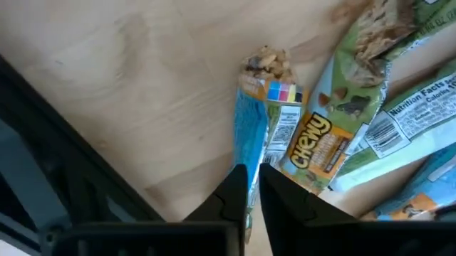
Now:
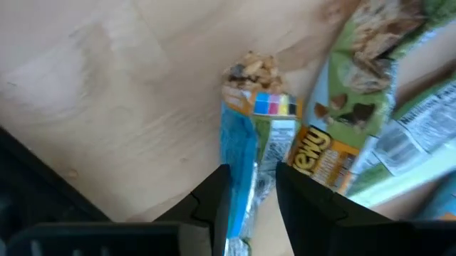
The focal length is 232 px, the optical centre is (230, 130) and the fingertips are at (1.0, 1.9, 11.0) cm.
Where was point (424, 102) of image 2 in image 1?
[410, 97]
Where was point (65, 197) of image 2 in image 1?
[97, 165]
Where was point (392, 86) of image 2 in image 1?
[386, 82]
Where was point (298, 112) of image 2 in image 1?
[304, 100]
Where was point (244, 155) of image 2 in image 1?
[255, 135]
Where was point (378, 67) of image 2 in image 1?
[375, 66]
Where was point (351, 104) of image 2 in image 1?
[350, 95]
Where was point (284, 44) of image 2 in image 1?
[297, 41]
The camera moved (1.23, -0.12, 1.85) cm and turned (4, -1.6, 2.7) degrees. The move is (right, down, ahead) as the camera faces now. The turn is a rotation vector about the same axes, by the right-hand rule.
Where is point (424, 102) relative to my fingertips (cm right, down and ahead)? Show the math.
Match in image 1: (410, 97)
Lens distortion: small
Without the rotation = (410, 97) rotated by (-4, 1.6, -2.7) degrees = (418, 104)
Parallax in x = 418 - 424 = -6 px, too small to triangulate
Depth: about 11.7 cm
Right of the camera: about 10.0 cm
Down from the camera: about -1.5 cm
Offset = (right, down, depth) - fingertips = (10.0, -1.5, 11.7) - (1.0, 1.9, 11.0) = (9.0, -3.4, 0.7) cm
Would the fingertips close on that exact spot? no
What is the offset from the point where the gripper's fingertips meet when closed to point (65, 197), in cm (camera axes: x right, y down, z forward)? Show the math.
Match in image 1: (97, 165)
Lens distortion: small
Without the rotation = (97, 165) rotated by (-4, 1.6, -2.7) degrees = (106, 187)
Parallax in x = 106 - 65 = 41 px
Pixels from centre = 106 - 230 = -124 px
Depth = (focal length * move right - pixels from centre * move ahead) / parallax = (232 * 1.23 - (-124) * 1.85) / 41 = (285.36 - (-229.4)) / 41 = 514.76 / 41 = 12.6 cm
Right of the camera = (x - centre x) * depth / focal length = (65 - 230) * 12.6 / 232 = -9.0 cm
Down from the camera = (y - centre y) * depth / focal length = (197 - 130) * 12.6 / 232 = 3.6 cm
Offset = (right, down, depth) - fingertips = (-9.0, 3.6, 12.6) - (1.0, 1.9, 11.0) = (-10.0, 1.7, 1.6) cm
Would the fingertips close on that exact spot? no
